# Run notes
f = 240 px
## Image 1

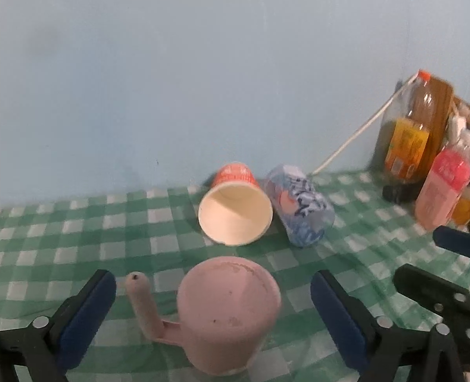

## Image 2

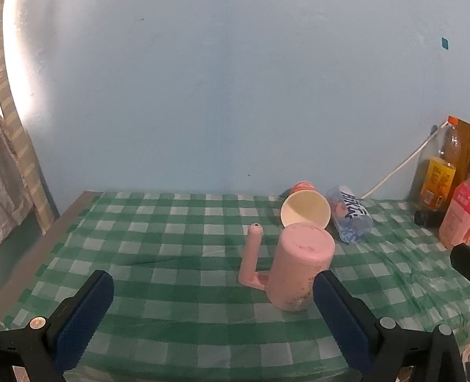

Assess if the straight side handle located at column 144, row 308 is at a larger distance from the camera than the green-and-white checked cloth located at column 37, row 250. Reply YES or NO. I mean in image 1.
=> NO
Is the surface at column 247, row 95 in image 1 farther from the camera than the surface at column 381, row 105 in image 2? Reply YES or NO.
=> NO
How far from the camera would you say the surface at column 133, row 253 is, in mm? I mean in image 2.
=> 352 mm
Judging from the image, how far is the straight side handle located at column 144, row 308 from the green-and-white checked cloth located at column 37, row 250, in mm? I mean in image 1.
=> 234 mm
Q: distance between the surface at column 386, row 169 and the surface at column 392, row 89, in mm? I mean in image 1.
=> 186 mm
